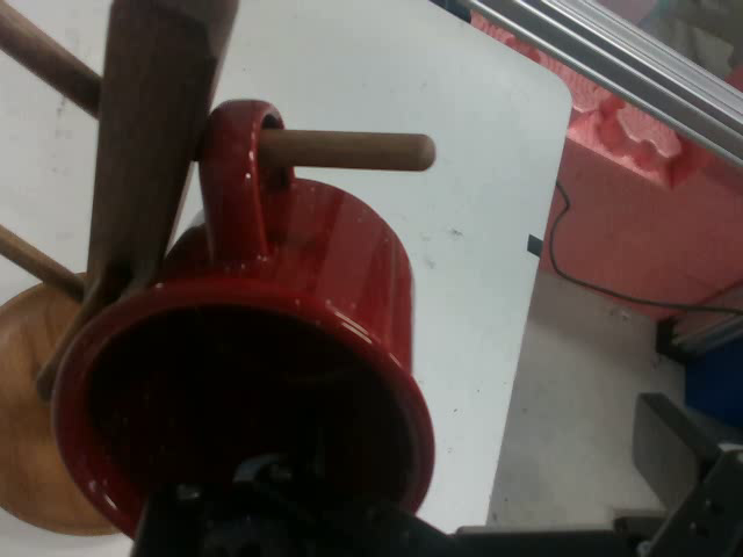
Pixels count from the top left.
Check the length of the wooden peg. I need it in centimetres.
4.3 centimetres
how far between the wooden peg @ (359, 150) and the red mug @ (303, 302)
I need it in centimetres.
4.0 centimetres
